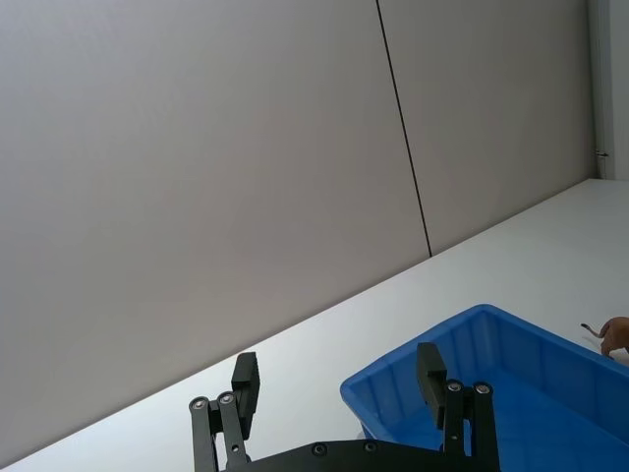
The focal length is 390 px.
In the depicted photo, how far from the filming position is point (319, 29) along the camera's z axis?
21.05 inches

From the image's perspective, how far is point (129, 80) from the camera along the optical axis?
1.491 feet

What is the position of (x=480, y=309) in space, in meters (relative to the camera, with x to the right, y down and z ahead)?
(0.165, 0.079, 0.387)

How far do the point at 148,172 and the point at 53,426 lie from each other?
1.131 ft

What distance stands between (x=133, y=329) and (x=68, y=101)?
11.33 inches

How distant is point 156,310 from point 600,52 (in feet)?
2.878

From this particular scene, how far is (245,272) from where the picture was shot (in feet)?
1.814

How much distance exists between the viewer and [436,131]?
63.9 cm

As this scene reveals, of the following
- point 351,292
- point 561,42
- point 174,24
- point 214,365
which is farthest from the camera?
point 561,42

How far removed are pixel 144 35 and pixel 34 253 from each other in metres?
0.285

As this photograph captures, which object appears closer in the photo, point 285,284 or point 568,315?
point 568,315

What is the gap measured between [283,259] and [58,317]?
29.3 centimetres

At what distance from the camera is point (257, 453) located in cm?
38.5

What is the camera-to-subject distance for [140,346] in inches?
20.17

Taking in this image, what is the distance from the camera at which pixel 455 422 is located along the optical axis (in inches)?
5.71

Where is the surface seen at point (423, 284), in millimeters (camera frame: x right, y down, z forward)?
(165, 84, 598)

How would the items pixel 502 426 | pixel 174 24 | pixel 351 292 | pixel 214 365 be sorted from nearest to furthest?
pixel 502 426
pixel 174 24
pixel 214 365
pixel 351 292

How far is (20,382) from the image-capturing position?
463mm

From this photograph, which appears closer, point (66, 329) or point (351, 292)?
point (66, 329)

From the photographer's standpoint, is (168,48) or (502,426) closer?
(502,426)

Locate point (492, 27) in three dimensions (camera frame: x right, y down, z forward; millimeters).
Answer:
(295, -339, 640)

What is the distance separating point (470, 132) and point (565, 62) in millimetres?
252

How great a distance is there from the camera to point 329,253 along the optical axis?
60.3 cm
